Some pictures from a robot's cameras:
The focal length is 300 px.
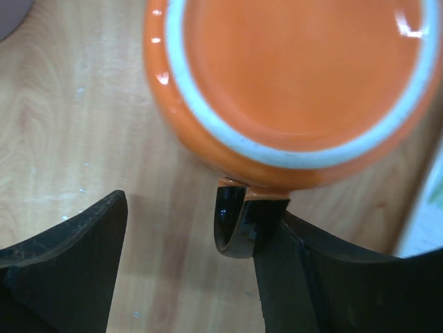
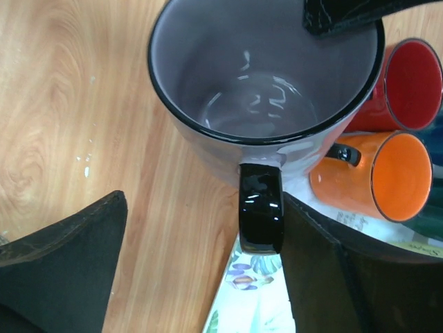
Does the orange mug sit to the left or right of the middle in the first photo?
right
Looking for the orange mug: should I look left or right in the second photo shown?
right
